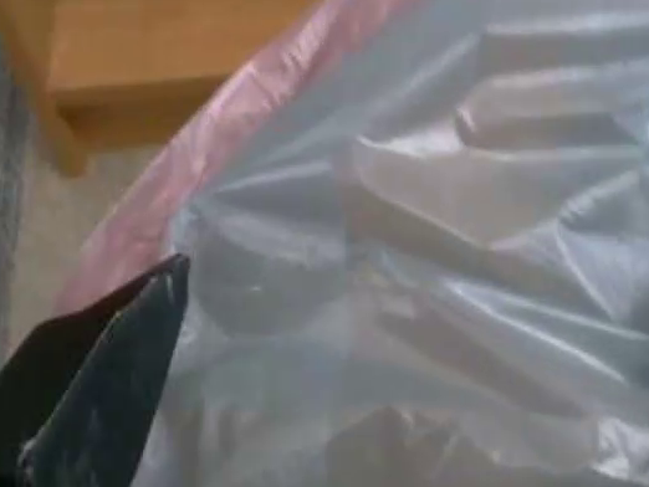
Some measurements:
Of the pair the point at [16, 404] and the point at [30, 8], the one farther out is the point at [30, 8].
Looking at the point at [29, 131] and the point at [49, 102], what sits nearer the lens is the point at [49, 102].
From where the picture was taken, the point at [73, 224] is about 44.1 cm away.
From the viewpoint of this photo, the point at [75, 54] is 41.1 cm away.
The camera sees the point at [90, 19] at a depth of 42.3 cm.
